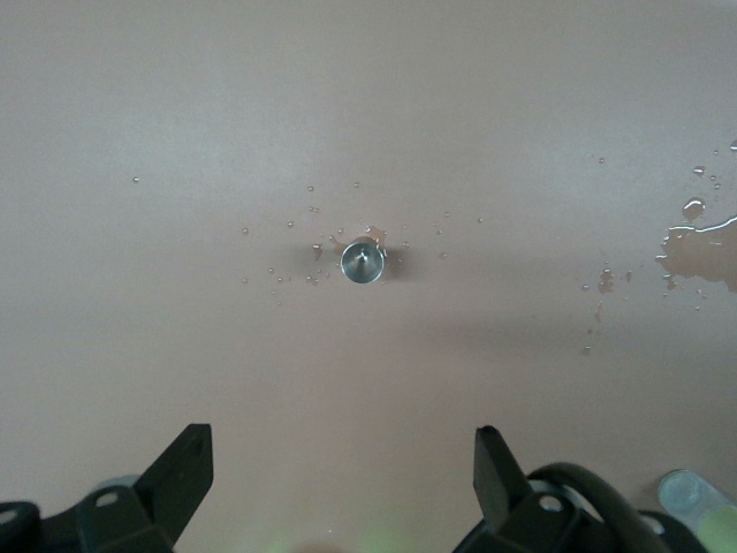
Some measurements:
The estimated distance from the surface at (502, 474) to the surface at (616, 409) is 65 cm.
The z-distance from the camera to the surface at (66, 163) is 59 cm.
The camera depth at the surface at (708, 309) is 63 cm.
The surface at (213, 47) appears at a camera distance of 57 cm.
Relative to the camera, the surface at (156, 317) sits at a depth of 63 cm.
From the viewpoint of this photo, the surface at (616, 409) is 66 cm away.
